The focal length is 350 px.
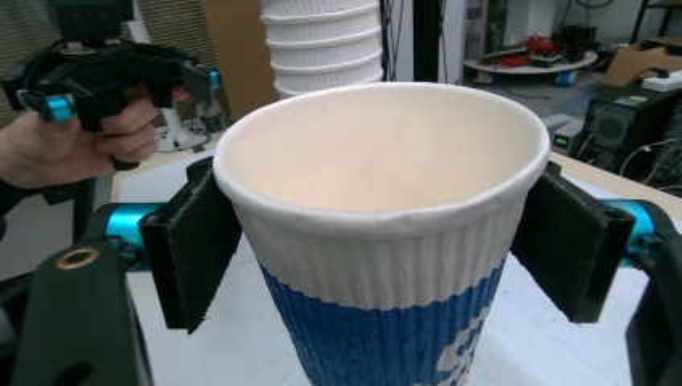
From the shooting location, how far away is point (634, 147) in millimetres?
1340

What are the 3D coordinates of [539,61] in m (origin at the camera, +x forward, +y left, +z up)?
(2.588, -1.486, 0.981)

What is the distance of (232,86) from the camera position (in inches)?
72.79

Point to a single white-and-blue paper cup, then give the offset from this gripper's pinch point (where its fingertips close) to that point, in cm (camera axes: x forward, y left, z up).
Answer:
(378,224), offset (-5.6, 0.3, 0.3)

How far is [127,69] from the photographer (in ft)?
0.922

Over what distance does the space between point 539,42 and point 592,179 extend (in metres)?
2.746

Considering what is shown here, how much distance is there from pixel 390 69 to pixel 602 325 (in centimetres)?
125.5

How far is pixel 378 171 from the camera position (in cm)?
11.1

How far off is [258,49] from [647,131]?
5.693 feet

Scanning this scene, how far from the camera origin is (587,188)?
1.263 ft

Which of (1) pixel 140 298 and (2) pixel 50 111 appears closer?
(2) pixel 50 111

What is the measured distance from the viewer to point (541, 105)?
2329 millimetres

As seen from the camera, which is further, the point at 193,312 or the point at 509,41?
the point at 509,41

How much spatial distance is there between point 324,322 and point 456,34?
2.750 meters

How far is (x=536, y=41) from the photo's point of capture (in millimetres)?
2634

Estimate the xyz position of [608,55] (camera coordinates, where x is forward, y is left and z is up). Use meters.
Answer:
(2.654, -2.056, 1.057)

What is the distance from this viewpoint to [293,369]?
248mm

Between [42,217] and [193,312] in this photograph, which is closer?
[193,312]
